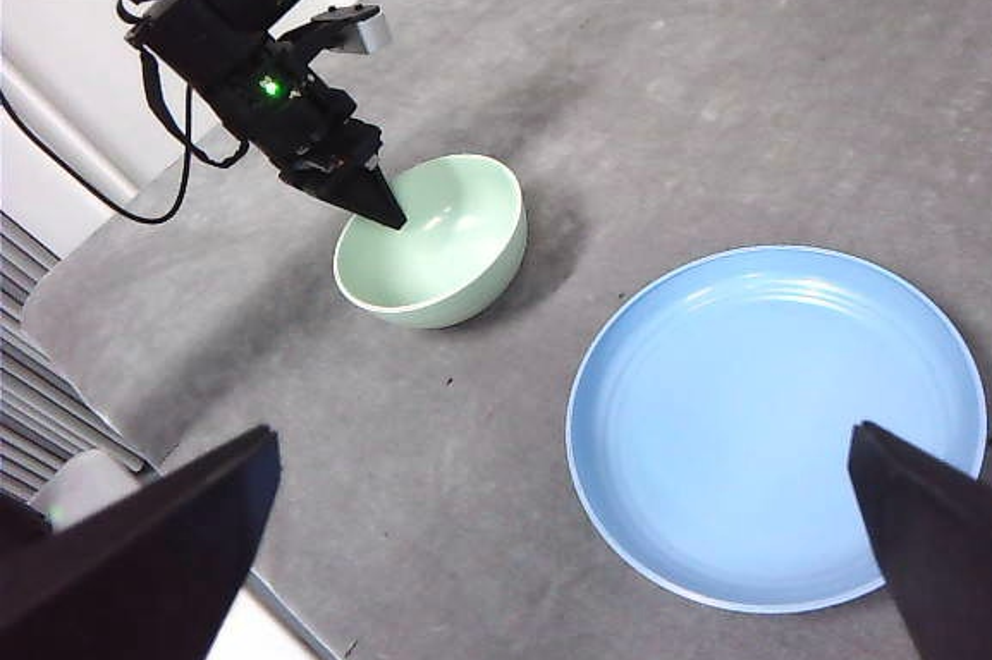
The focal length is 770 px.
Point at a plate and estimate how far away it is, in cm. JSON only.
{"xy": [777, 428], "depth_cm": 39.4}
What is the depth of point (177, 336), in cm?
61.5
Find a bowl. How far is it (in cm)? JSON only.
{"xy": [451, 256], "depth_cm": 56.1}
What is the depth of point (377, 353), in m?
0.527
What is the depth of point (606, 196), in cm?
54.9
